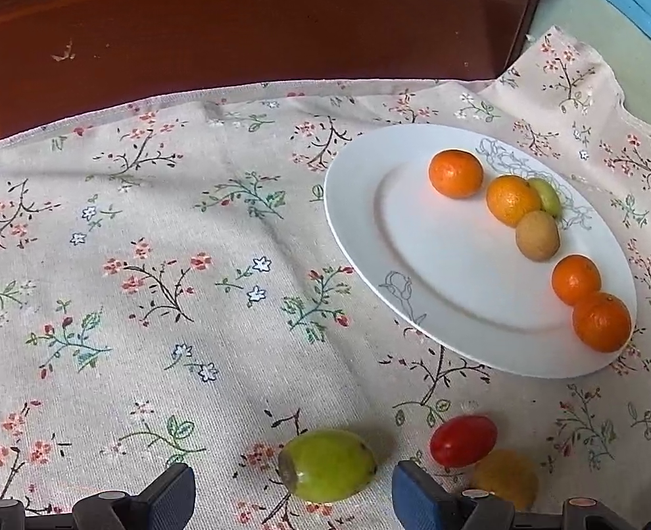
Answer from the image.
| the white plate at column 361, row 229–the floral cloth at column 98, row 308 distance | 0.14 m |
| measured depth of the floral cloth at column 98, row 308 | 0.21 m |
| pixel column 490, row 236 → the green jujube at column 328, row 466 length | 0.18 m |
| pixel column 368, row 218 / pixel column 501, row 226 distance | 0.09 m |
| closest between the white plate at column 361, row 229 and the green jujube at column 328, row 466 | the green jujube |
